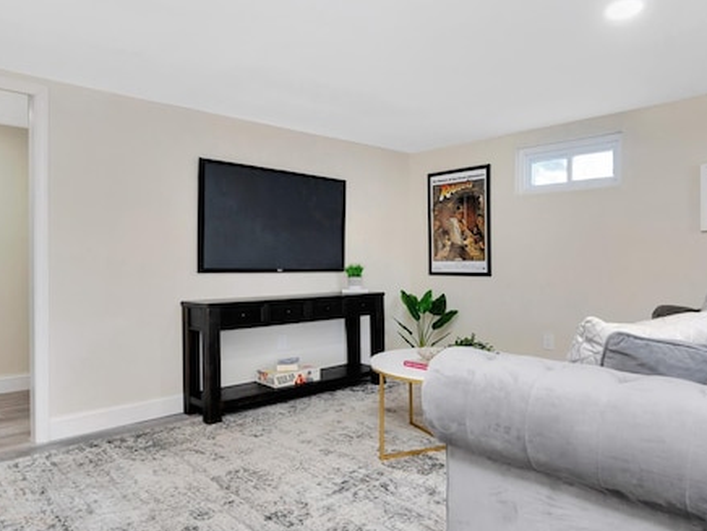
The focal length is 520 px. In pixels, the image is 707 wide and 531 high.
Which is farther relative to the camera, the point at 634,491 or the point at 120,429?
the point at 120,429

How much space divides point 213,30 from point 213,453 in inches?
89.1

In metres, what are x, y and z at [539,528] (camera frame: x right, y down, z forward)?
(0.48, 0.68, 1.40)

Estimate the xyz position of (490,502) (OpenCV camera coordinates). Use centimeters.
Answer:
(38, 67, 151)

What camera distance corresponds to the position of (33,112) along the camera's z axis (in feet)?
10.1

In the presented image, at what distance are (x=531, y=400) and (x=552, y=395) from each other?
54 mm

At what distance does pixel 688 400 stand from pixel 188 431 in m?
2.87

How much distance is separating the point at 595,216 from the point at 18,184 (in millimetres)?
4876

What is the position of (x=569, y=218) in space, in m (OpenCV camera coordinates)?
(1.79, -0.40, 4.43)

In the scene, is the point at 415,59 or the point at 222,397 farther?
the point at 222,397

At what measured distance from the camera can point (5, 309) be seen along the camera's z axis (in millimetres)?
4249

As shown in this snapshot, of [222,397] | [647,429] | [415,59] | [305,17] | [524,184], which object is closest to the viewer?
[647,429]

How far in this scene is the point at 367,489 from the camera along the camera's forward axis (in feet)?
8.07

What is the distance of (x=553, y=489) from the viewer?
137 centimetres

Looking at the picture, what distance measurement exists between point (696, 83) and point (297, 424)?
3438 mm

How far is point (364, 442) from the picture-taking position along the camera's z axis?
310 cm

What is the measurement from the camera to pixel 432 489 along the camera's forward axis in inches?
97.5

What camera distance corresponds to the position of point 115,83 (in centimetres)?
321

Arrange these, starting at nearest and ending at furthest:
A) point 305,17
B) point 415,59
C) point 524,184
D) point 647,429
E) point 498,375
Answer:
point 647,429, point 498,375, point 305,17, point 415,59, point 524,184

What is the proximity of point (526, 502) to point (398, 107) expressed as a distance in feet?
10.2

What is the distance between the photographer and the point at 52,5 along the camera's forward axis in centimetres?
221

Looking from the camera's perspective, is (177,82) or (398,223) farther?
(398,223)

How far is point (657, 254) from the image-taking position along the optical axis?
3980 millimetres
